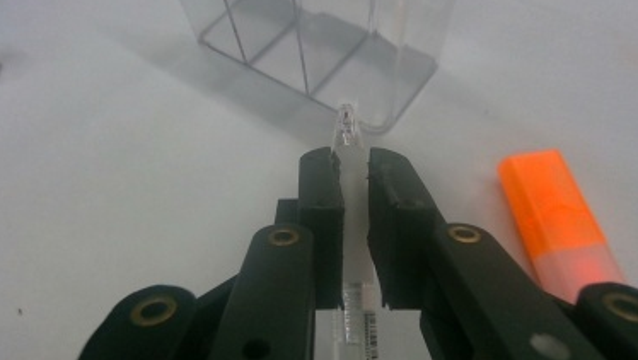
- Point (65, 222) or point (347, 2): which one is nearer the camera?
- Point (347, 2)
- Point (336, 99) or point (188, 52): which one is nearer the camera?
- Point (336, 99)
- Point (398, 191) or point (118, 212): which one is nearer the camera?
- Point (398, 191)
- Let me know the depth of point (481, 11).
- Approximately 21.1 centimetres
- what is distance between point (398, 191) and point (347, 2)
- Approximately 7.3 centimetres
